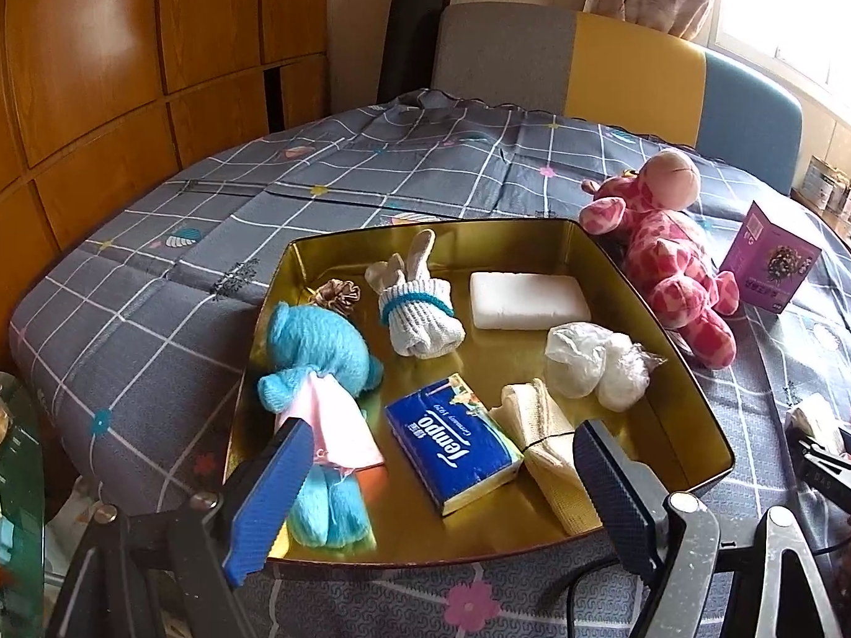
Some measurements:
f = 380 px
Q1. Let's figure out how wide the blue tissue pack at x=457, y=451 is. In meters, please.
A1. I'd say 0.052m.

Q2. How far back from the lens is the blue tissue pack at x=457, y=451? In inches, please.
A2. The depth is 7.9in.

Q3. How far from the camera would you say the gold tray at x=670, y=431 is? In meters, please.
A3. The depth is 0.223m.

